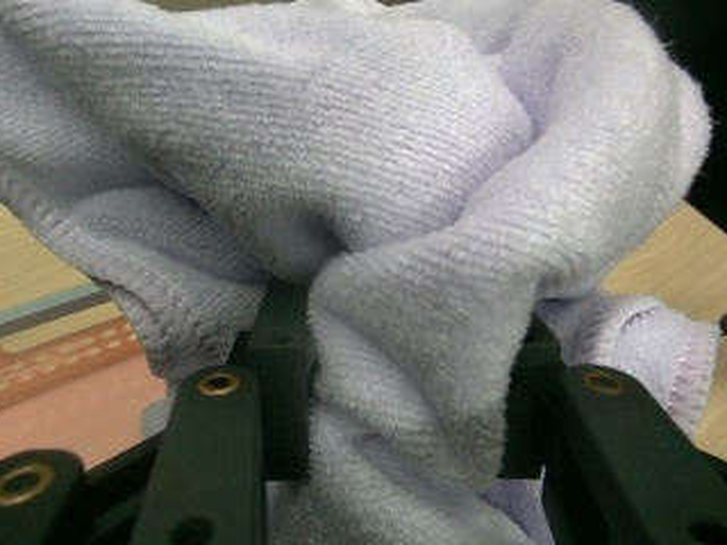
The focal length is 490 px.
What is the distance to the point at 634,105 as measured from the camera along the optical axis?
2.64 inches

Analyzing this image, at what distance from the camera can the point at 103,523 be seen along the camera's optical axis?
59mm

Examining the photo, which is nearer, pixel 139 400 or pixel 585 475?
pixel 585 475

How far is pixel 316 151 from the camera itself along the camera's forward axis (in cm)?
6.9

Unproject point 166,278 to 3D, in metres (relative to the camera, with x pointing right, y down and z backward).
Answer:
(-0.035, 0.001, -0.086)

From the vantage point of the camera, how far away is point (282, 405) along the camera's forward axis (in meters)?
0.074

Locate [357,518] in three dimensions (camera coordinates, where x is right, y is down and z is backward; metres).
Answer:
(-0.001, 0.038, -0.076)

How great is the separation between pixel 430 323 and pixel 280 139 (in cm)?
3.3

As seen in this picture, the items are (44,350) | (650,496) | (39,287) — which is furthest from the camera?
(39,287)

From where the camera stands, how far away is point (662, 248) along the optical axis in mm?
578

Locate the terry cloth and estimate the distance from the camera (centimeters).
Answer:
[400,228], 7.1 centimeters

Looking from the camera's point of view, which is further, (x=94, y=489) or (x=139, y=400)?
(x=139, y=400)

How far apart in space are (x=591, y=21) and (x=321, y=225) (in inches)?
2.05

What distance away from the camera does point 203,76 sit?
68mm

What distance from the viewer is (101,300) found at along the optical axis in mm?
324

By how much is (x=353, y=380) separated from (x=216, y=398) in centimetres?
2.1

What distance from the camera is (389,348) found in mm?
74
